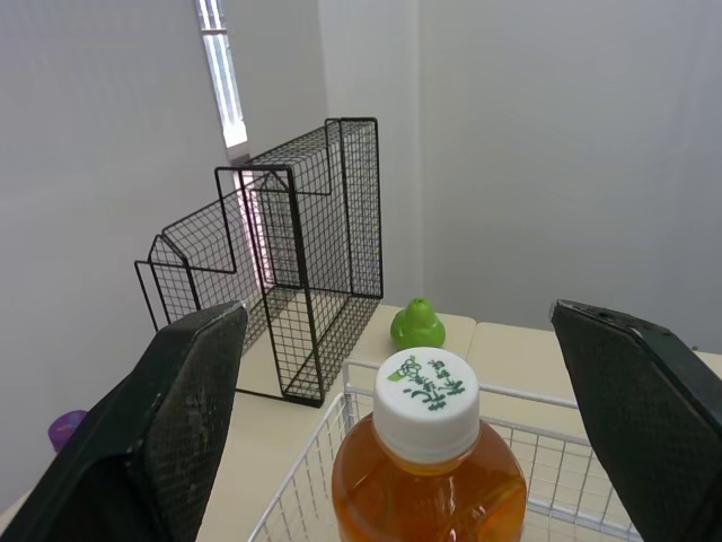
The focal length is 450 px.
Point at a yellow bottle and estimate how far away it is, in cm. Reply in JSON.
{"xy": [424, 473], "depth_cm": 12.0}
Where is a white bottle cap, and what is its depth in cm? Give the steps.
Position in the image: (426, 386)
Edges: (425, 348), (425, 464)
Size in pixels = 464 - 348 = 116 px
True size: about 3.2 cm
Distance from the camera = focal length * true size / size in pixels = 450 * 3.2 / 116 = 12.4 cm
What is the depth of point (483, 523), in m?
0.12
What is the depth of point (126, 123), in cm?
69.2
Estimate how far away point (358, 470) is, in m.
0.13
